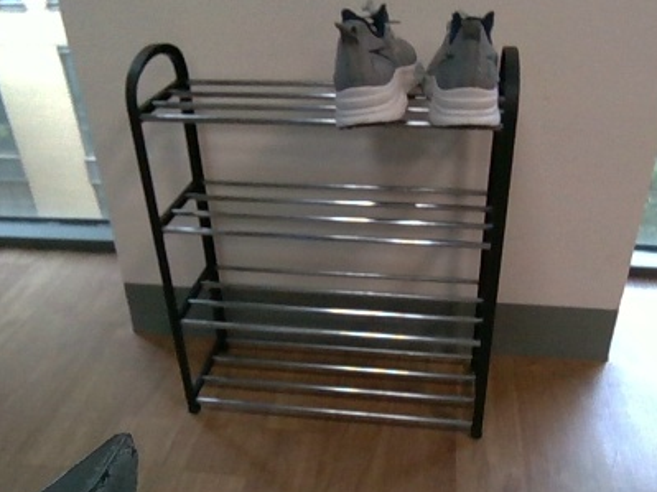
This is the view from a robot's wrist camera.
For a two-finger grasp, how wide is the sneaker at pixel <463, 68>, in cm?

7.7

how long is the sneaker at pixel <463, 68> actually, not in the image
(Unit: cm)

11.7

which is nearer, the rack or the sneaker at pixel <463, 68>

sneaker

